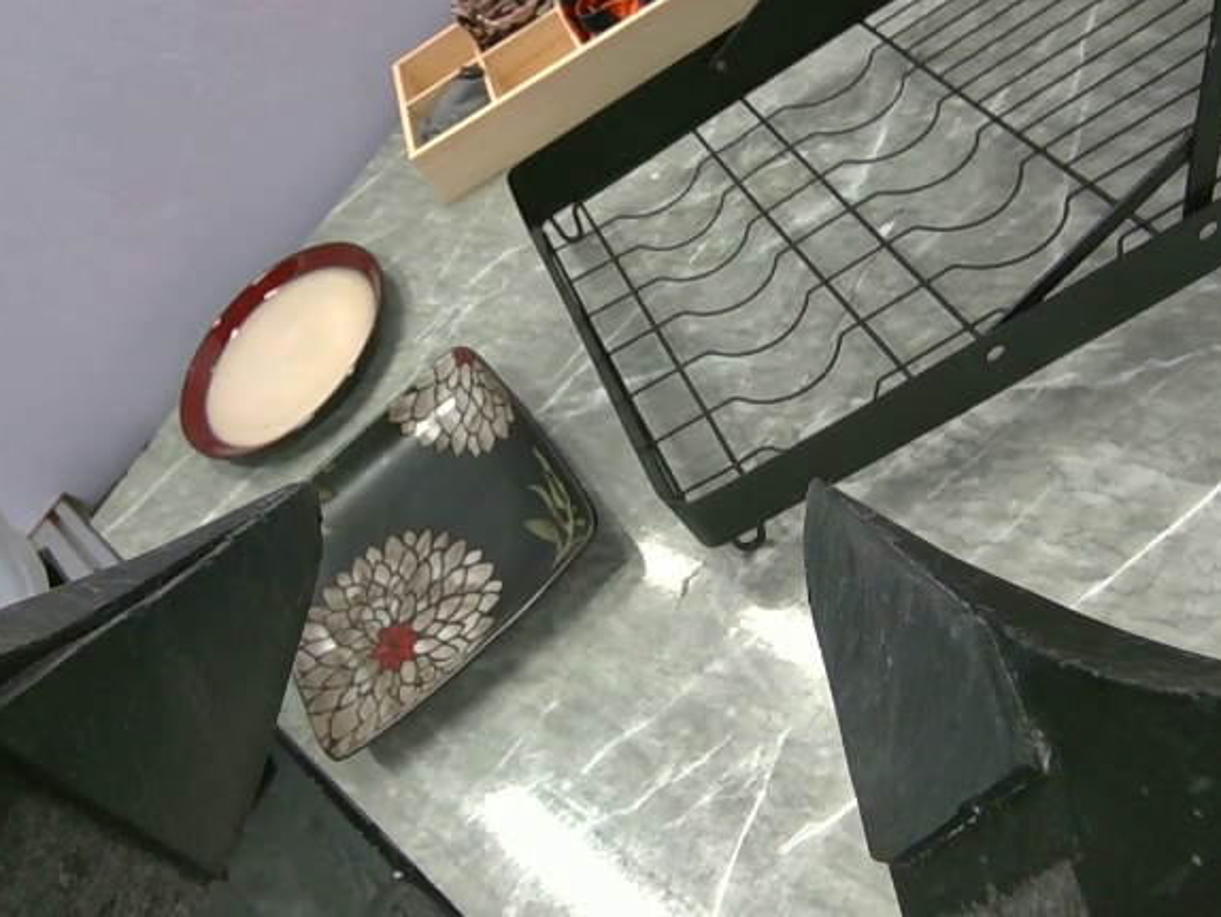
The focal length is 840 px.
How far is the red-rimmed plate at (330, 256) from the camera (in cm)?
64.8
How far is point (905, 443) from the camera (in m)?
0.38
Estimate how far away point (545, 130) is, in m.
0.66
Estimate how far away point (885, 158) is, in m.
0.49
